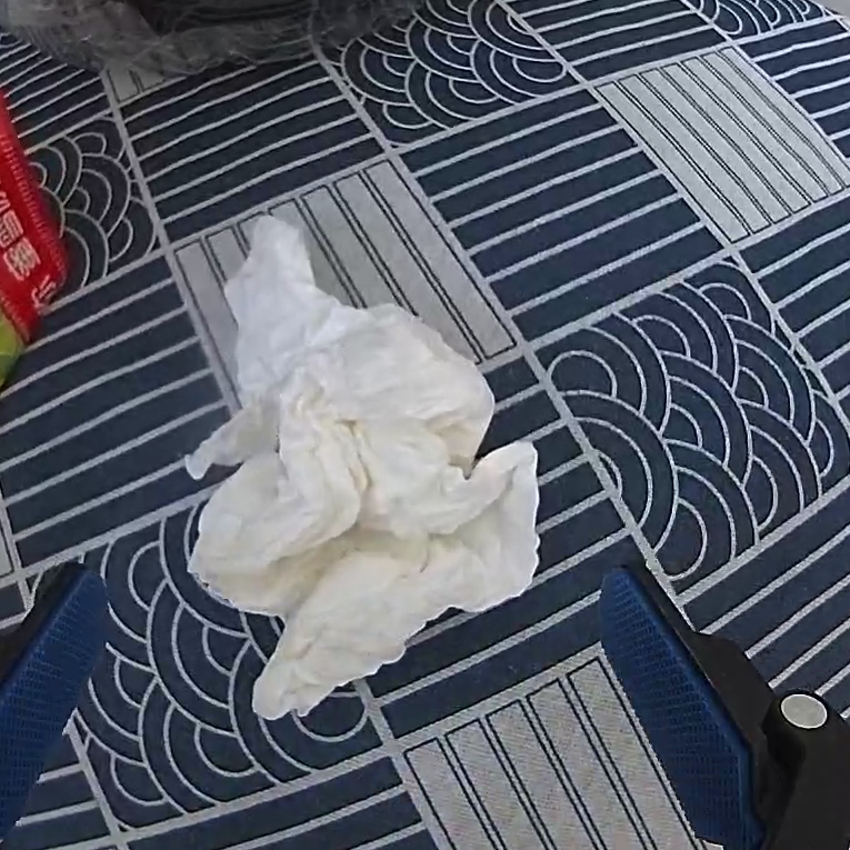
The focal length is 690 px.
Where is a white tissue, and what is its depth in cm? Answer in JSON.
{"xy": [356, 522], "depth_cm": 13.1}
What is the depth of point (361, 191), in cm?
19.8
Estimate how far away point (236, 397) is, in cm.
17.8
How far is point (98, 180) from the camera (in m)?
0.21
